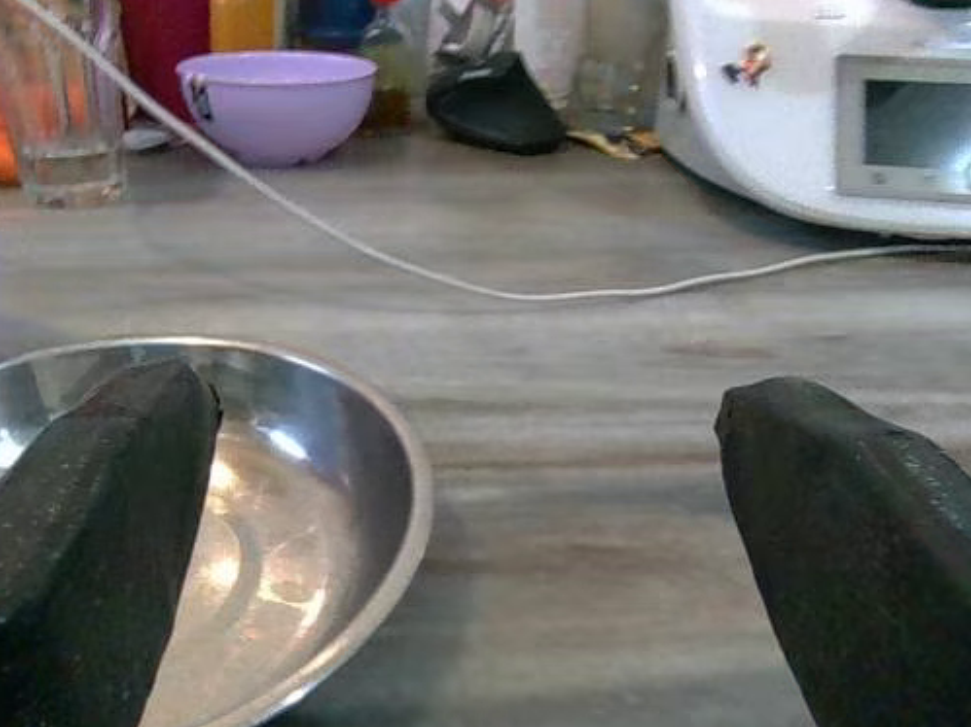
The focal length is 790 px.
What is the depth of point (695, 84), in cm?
43.8
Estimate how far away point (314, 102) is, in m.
0.518
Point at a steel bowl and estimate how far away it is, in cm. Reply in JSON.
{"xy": [318, 518], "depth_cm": 20.8}
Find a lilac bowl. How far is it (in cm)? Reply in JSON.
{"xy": [275, 107], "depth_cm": 51.4}
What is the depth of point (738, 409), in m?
0.099
